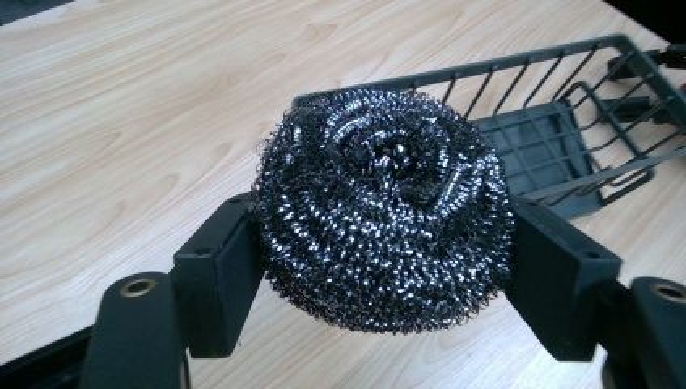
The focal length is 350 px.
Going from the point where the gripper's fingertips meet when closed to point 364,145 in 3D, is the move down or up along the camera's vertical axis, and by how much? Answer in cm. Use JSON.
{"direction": "up", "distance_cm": 1.8}

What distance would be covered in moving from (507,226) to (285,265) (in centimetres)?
5.0

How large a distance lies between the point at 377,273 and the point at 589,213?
283 millimetres

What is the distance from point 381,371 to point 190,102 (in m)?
0.266

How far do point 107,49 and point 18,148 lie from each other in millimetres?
118

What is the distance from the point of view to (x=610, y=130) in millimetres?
335

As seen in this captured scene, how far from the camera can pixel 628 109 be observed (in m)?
0.310

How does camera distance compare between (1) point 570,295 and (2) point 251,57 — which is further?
(2) point 251,57

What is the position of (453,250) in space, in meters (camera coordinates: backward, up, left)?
(-0.074, -0.012, -0.023)

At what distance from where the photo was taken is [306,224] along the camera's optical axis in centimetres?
7.3

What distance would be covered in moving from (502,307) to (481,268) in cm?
20.8

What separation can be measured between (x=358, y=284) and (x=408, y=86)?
16.5 centimetres

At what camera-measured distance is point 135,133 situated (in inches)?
11.46

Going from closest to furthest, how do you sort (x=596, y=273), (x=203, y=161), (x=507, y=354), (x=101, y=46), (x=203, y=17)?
1. (x=596, y=273)
2. (x=507, y=354)
3. (x=203, y=161)
4. (x=101, y=46)
5. (x=203, y=17)

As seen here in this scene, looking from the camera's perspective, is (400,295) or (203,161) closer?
(400,295)

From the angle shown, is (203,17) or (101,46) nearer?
(101,46)

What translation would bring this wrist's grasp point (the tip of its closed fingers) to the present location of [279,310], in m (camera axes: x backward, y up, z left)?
(-0.127, -0.072, 0.054)

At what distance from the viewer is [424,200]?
73 millimetres

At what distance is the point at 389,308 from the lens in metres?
0.070

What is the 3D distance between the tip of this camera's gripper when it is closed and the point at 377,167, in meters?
0.040

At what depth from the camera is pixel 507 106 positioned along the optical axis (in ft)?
1.109

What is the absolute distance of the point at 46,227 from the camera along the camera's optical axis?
25.2 centimetres

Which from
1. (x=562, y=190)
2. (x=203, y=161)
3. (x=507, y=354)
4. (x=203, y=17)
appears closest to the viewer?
(x=562, y=190)

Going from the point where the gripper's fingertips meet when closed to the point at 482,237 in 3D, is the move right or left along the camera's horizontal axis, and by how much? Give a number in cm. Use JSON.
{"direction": "right", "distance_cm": 2.1}

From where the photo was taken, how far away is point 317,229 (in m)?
0.072

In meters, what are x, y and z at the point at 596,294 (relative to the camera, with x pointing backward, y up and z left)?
(-0.065, -0.019, -0.047)

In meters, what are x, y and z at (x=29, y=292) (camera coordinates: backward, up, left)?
(-0.232, -0.065, 0.209)
